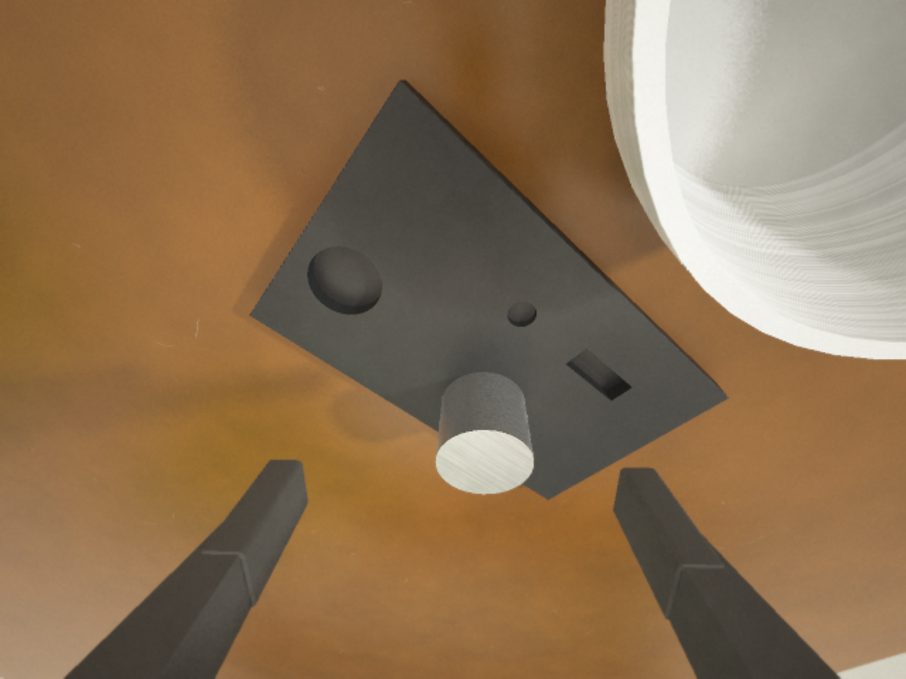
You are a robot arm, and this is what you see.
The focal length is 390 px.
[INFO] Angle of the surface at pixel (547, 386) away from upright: 90 deg
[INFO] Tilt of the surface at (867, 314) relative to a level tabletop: 84 deg
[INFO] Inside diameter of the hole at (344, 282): 31 mm
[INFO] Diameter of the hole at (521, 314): 12 mm
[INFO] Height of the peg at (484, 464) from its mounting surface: 37 mm
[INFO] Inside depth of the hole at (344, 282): 7 mm
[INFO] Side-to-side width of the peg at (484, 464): 41 mm
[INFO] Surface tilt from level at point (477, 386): 90 deg
